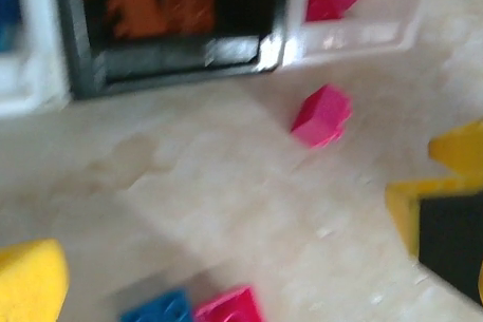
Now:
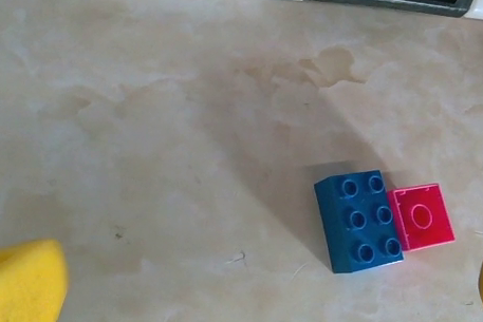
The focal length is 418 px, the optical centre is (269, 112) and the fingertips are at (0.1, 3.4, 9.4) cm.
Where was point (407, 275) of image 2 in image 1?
out of view
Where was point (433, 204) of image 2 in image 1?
[247, 309]
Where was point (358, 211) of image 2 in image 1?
out of view
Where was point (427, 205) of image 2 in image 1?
[241, 311]
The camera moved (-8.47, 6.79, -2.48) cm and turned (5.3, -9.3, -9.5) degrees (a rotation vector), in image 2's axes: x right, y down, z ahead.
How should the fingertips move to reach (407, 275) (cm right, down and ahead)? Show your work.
Same point in image 1: out of view, so can't triangulate
Depth by eye: about 22.9 cm
Right of the camera = (x - centre x) * depth / focal length = (407 - 269) * 22.9 / 418 = 7.6 cm
Down from the camera = (y - centre y) * depth / focal length = (275 - 112) * 22.9 / 418 = 8.9 cm
Offset = (right, down, depth) - fingertips = (7.6, 8.9, 22.9) - (0.1, 3.4, 9.4) = (7.5, 5.5, 13.5) cm
Between the fingers? no
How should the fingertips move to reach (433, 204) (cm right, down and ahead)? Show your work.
Same point in image 1: (247, 309)
Lens distortion: small
Corrected for the turn = (247, 309) rotated by (-5.3, 9.3, 9.5) degrees = (278, 357)
Shift in x = 278 - 433 = -155 px
Pixels from centre = 278 - 269 = 9 px
Depth = (focal length * move right - pixels from centre * move ahead) / shift = (418 * (-8.47) - 9 * (-2.48)) / (-155) = (-3540.46 - (-22.32)) / (-155) = -3518.14 / (-155) = 22.7 cm
Right of the camera = (x - centre x) * depth / focal length = (433 - 269) * 22.7 / 418 = 8.9 cm
Down from the camera = (y - centre y) * depth / focal length = (204 - 112) * 22.7 / 418 = 5.0 cm
Offset = (right, down, depth) - fingertips = (8.9, 5.0, 22.7) - (0.1, 3.4, 9.4) = (8.8, 1.6, 13.3) cm
Between the fingers? no
